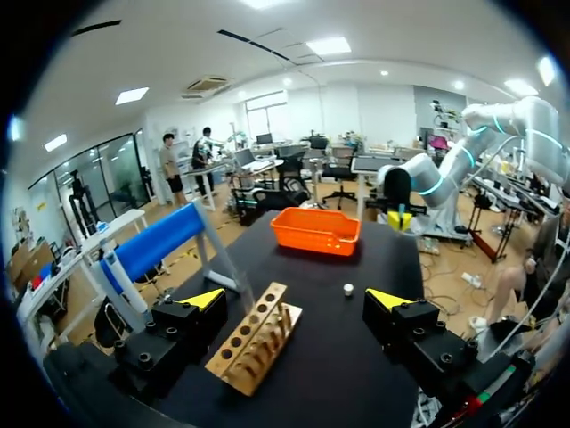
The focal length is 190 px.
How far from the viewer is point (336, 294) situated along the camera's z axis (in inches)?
18.02

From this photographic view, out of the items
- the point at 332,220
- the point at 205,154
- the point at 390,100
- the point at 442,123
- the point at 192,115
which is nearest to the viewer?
the point at 332,220

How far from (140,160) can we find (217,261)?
5.878 m

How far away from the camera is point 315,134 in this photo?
15.402 feet

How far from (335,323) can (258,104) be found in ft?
21.343

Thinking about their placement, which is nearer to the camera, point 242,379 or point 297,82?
point 242,379

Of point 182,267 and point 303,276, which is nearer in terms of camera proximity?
point 303,276

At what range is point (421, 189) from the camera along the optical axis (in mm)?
460

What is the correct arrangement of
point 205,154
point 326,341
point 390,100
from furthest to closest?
point 390,100, point 205,154, point 326,341

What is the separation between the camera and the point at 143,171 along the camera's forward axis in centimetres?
421.4

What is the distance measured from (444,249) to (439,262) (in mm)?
286

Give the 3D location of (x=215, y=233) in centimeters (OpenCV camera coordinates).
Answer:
(-19.1, 2.4, 42.9)

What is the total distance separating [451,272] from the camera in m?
1.296

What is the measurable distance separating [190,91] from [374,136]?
4.791m

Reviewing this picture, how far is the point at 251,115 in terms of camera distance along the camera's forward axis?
5534 mm

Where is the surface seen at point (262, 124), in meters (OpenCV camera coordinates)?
(-1.053, -3.250, 5.566)

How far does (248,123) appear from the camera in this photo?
18.798 ft

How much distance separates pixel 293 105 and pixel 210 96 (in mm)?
2433

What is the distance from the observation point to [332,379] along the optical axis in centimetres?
25.9

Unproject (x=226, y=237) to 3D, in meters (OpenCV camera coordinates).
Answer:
(-0.856, 0.182, 2.289)

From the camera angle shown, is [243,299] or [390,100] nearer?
[243,299]

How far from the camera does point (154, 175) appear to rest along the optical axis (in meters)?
3.697

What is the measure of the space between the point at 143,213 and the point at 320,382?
189.4 centimetres
